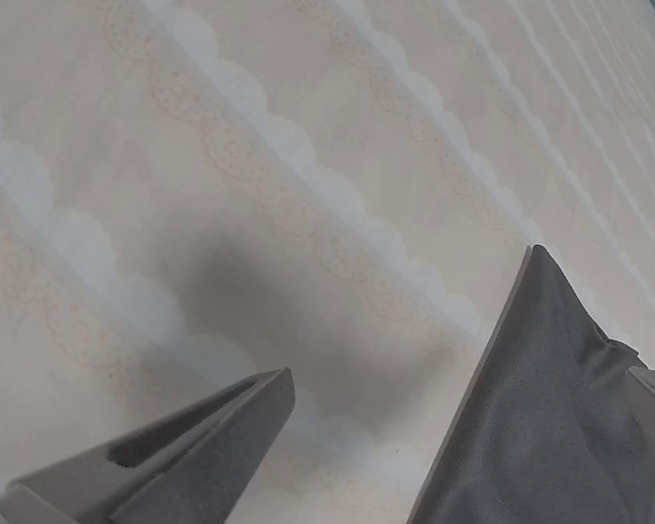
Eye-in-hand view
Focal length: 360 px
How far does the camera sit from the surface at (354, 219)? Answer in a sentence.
The estimated depth of the surface at (354, 219) from the camera is 5.9 inches.
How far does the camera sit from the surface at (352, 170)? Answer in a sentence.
The estimated depth of the surface at (352, 170) from the camera is 6.0 inches.
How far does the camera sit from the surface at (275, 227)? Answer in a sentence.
The estimated depth of the surface at (275, 227) from the camera is 5.4 inches.
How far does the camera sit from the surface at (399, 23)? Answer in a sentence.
The estimated depth of the surface at (399, 23) from the camera is 6.6 inches.
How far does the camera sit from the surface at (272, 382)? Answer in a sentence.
The estimated depth of the surface at (272, 382) from the camera is 4.0 inches.
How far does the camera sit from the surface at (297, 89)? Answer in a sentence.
The estimated depth of the surface at (297, 89) from the camera is 5.6 inches.
